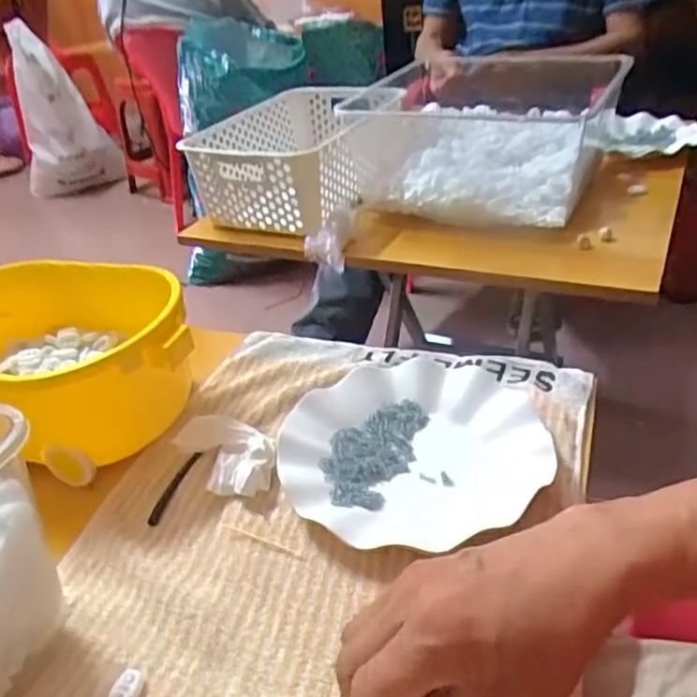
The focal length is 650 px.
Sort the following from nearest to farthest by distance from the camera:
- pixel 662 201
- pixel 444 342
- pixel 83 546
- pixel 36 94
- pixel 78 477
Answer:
pixel 83 546 < pixel 78 477 < pixel 662 201 < pixel 444 342 < pixel 36 94

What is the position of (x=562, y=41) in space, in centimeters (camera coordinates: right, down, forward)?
(45.4, -65.0, 138.8)

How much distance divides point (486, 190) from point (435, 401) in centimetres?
36.5

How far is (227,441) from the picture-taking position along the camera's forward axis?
48.4cm

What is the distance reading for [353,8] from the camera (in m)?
2.484

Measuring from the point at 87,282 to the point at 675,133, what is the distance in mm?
894

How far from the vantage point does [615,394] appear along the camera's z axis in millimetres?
1462

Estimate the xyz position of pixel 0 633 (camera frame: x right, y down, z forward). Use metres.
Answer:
(-0.174, 0.143, 0.328)

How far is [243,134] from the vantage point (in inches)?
36.74

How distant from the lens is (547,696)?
27.3 cm

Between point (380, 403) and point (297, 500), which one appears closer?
point (297, 500)

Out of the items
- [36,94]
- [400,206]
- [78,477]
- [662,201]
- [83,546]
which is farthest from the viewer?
[36,94]

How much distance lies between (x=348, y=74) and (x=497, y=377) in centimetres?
129.7

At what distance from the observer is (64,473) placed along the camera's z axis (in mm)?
483

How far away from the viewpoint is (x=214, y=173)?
0.828 meters

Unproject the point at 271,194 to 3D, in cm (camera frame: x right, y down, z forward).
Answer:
(-9.5, -18.9, 80.2)

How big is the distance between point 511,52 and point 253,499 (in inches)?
51.32

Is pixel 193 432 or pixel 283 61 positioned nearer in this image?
pixel 193 432

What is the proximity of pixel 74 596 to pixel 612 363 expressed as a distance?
1.287 m

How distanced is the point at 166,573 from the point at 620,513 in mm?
266

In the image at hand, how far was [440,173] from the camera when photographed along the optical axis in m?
0.800

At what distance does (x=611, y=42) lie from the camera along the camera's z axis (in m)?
1.431

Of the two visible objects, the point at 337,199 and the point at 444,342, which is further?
the point at 444,342
